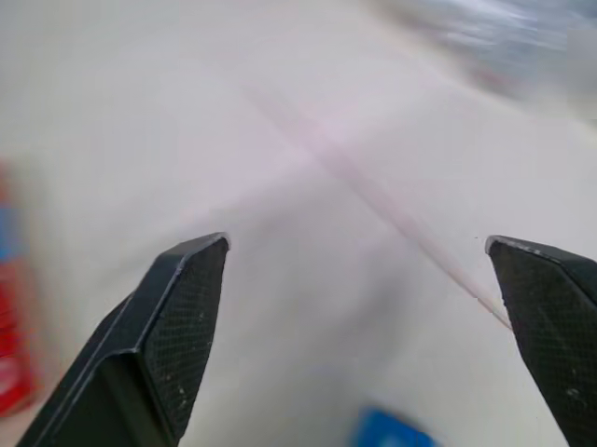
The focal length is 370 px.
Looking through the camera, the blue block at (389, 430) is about 128 millimetres away.
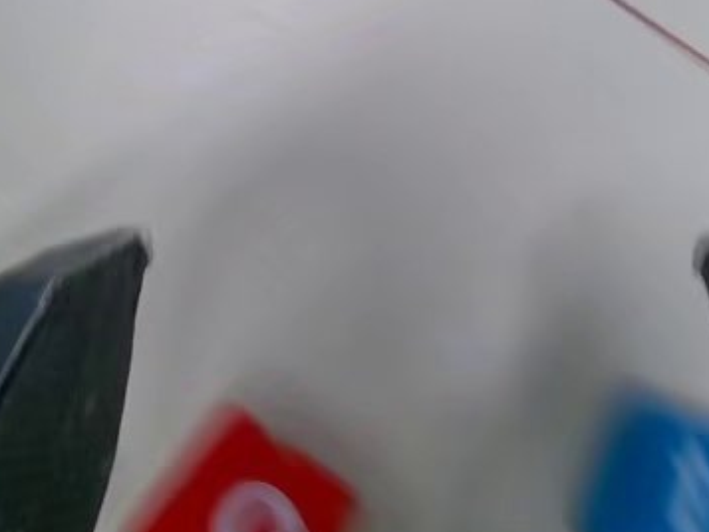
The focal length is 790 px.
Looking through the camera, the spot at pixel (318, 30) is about 180 millimetres away.
